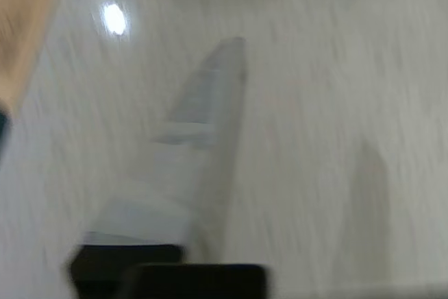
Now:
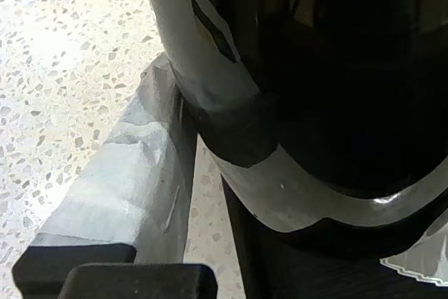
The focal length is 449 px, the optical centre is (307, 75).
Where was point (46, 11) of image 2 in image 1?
out of view
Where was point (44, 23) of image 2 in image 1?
out of view
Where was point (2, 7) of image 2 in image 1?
out of view
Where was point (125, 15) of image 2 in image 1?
out of view
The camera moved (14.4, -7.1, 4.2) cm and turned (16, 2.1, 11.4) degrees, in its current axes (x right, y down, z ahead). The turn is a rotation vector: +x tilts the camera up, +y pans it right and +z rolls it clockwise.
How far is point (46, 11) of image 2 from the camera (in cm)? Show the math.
Same point in image 1: out of view, so can't triangulate
Estimated depth ~ 21.6 cm
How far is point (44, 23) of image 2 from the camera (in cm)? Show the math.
Same point in image 1: out of view, so can't triangulate
Estimated depth ~ 21.2 cm
